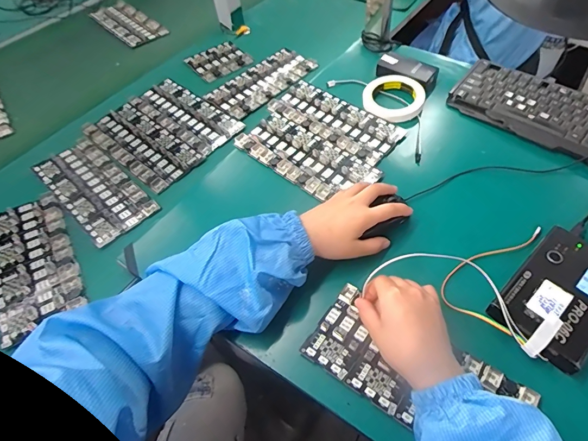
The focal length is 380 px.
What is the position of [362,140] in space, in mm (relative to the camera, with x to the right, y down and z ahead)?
(112, -129, 599)

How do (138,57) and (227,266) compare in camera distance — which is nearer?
(227,266)

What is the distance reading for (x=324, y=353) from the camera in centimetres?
40.3

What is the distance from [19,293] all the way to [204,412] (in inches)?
13.08

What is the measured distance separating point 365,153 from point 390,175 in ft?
0.187

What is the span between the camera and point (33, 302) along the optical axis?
511 millimetres

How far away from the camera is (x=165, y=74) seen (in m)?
0.787

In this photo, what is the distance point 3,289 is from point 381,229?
1.619 feet

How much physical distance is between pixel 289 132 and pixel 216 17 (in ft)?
1.442

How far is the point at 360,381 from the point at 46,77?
89.8cm

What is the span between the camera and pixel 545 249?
428 mm

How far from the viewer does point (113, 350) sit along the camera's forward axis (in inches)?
14.71

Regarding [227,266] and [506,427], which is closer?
[506,427]

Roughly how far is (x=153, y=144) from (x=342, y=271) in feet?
1.338

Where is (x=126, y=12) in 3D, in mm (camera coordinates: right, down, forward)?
(-420, -529, 998)

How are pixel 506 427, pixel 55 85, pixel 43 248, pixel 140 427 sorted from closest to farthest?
1. pixel 506 427
2. pixel 140 427
3. pixel 43 248
4. pixel 55 85

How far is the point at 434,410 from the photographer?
30.2cm

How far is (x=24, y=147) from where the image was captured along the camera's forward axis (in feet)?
2.295

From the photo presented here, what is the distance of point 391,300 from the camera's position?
35.3 centimetres

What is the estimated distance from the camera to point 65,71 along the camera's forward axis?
0.881m

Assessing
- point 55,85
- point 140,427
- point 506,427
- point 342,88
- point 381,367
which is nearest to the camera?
point 506,427

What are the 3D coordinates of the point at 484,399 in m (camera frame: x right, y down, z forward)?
(0.153, 0.144, 0.290)

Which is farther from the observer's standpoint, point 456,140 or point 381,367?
point 456,140
